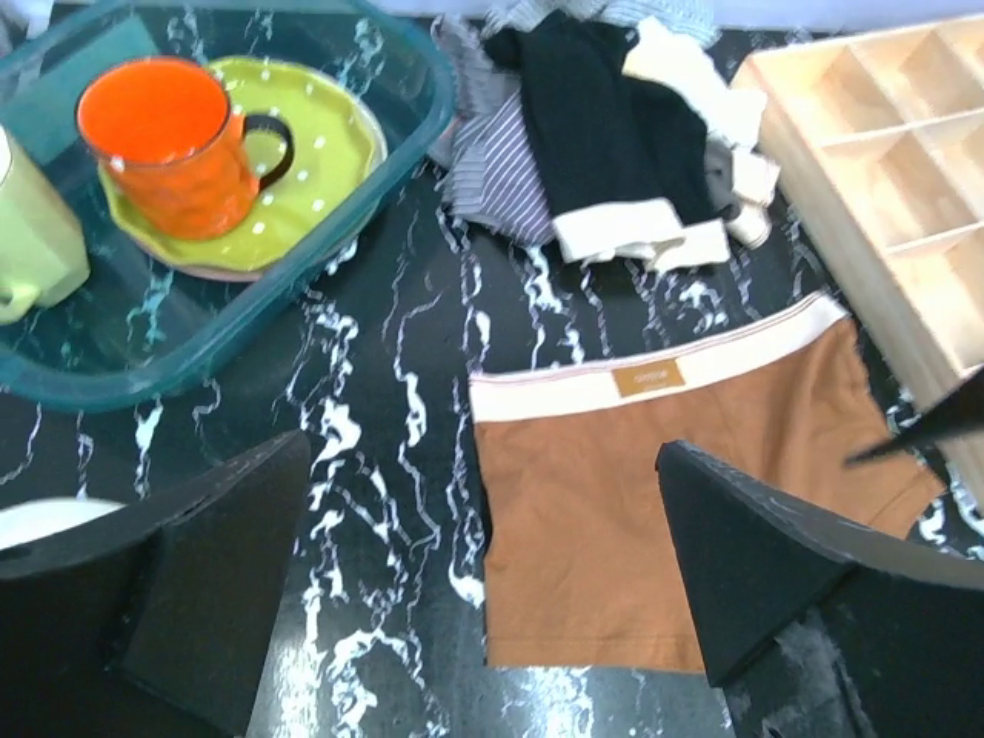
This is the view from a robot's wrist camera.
[request] Does nudging the waistband at 595,385 toward the left edge of the picture mean closing in on the underwear at 771,395 sideways?
[reply] no
[request] Pushing the underwear at 771,395 over toward the waistband at 595,385: right or left, camera view?
[reply] left
